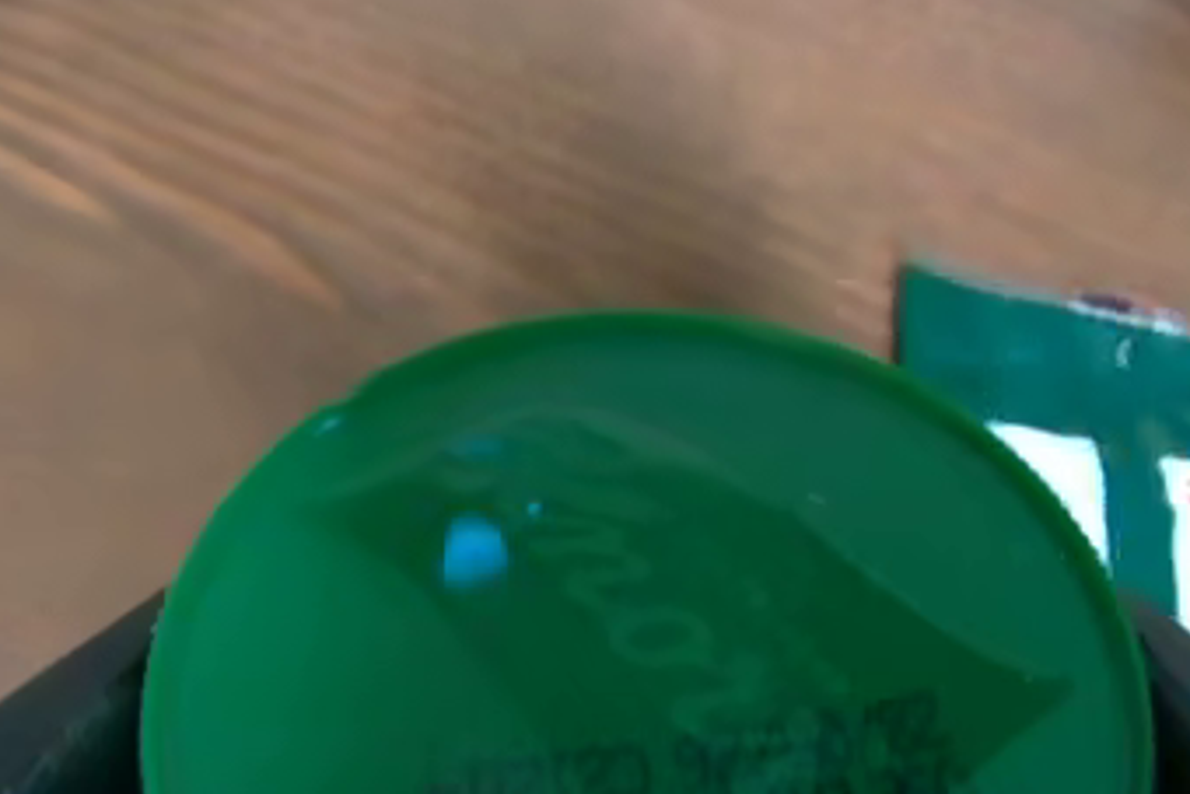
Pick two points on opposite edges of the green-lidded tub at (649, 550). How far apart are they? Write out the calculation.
True size: about 6.3 cm
Edge pixels: (173, 589), (1114, 589)
Size in the image = 1114 - 173 = 941 px
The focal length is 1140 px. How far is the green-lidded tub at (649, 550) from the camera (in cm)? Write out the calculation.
Distance = focal length * true size / size in the image = 1140 * 6.3 / 941 = 7.6 cm
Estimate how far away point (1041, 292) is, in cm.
33.6
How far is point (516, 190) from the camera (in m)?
0.320
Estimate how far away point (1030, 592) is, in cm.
7.5
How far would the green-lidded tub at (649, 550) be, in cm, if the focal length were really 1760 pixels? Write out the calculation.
Distance = focal length * true size / size in the image = 1760 * 6.3 / 941 = 11.8 cm
